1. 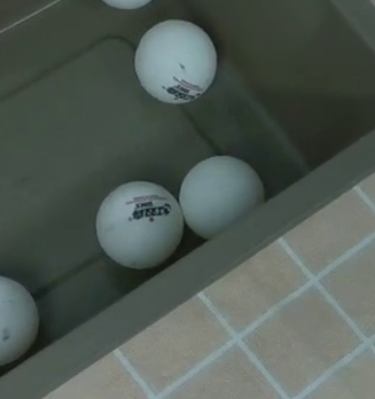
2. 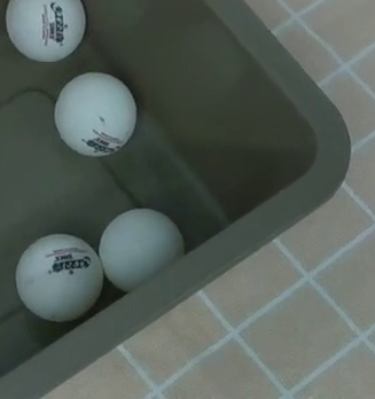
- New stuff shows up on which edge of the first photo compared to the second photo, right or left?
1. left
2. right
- 1
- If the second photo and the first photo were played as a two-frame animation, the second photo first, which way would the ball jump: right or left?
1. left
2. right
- 2
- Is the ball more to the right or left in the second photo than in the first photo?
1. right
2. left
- 2
